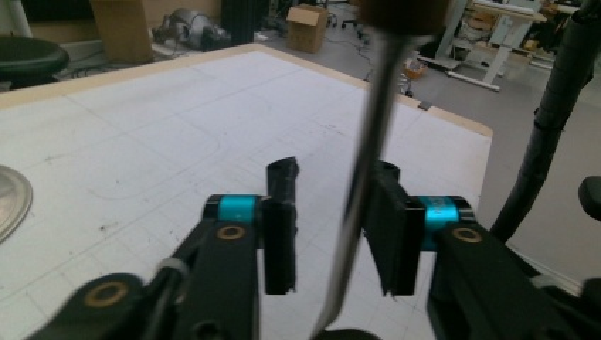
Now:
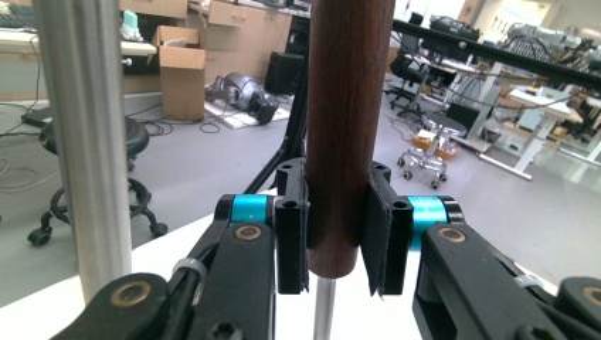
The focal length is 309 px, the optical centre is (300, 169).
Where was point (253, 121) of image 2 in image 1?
[207, 57]
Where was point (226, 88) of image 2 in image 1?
[173, 25]
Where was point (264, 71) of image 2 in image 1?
[217, 8]
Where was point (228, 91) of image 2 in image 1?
[176, 28]
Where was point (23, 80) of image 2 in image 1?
out of view
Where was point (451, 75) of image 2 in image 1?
out of view
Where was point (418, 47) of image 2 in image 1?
out of view
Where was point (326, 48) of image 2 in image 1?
moved
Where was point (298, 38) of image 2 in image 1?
out of view
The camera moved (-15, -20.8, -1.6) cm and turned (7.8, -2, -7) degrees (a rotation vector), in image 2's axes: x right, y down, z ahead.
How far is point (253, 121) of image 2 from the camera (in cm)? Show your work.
Same point in image 1: (207, 57)
Lens distortion: small
With the camera's turn undone = (207, 57) rotated by (-7.8, 2, 7) degrees = (233, 94)
Parallax in y = 94 - 121 = -27 px
Pixels from centre = 94 - 169 = -75 px
Depth = (focal length × move down - pixels from centre × move ahead) / parallax = (309 × (-20.8) - (-75) × (-1.6)) / (-27) = (-6427.2 - 120) / (-27) = -6547.2 / (-27) = 242.5 cm
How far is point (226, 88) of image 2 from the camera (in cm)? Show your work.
Same point in image 1: (173, 25)
Lens distortion: small
With the camera's turn undone = (173, 25) rotated by (-7.8, 2, 7) degrees = (207, 62)
Parallax in y = 62 - 88 = -26 px
Pixels from centre = 62 - 169 = -107 px
Depth = (focal length × move down - pixels from centre × move ahead) / parallax = (309 × (-20.8) - (-107) × (-1.6)) / (-26) = (-6427.2 - 171.2) / (-26) = -6598.4 / (-26) = 253.8 cm
